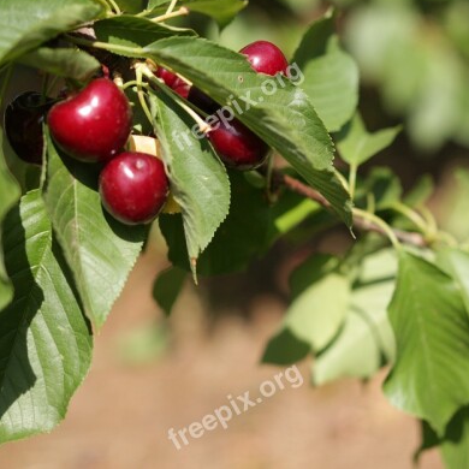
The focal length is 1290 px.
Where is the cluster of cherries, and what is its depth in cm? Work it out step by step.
Location: (111, 135)
Edge pixels: (12, 147), (250, 130)
Span in pixels = sqrt((250 - 12)^2 + (147 - 130)^2) = 239 px
Real span: about 7.3 cm
Depth = focal length * real span / span in pixels = 1290 * 7.3 / 239 = 39.4 cm
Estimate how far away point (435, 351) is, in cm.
47.9
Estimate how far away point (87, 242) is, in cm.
40.3
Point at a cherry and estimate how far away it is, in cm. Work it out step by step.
Location: (91, 122)
Edge pixels: (61, 148), (124, 94)
Span in pixels = sqrt((124 - 61)^2 + (148 - 94)^2) = 83 px
Real span: about 2.5 cm
Depth = focal length * real span / span in pixels = 1290 * 2.5 / 83 = 38.9 cm
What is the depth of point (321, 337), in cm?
52.2
